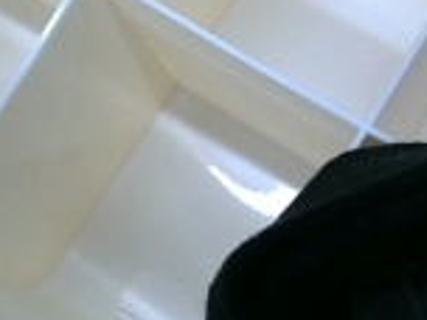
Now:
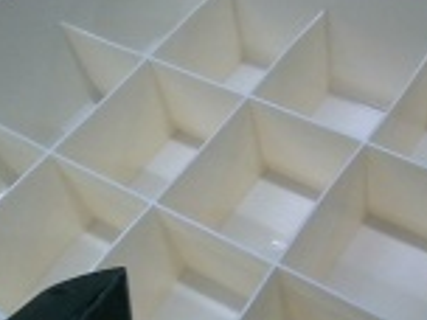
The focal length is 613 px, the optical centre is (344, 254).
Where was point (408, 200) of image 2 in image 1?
out of view
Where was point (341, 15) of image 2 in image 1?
out of view
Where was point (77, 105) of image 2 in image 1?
out of view
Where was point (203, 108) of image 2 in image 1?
out of view
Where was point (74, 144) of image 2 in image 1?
out of view
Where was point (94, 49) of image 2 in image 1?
out of view
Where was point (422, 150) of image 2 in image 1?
out of view
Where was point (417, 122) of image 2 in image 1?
out of view
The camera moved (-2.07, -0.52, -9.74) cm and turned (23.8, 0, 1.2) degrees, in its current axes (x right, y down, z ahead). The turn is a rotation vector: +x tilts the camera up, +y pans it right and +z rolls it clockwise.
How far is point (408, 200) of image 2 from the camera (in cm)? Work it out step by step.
Match in image 1: out of view, so can't triangulate
Estimated depth ≈ 25.4 cm
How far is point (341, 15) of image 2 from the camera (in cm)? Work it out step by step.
Match in image 1: out of view, so can't triangulate
Estimated depth ≈ 28.3 cm
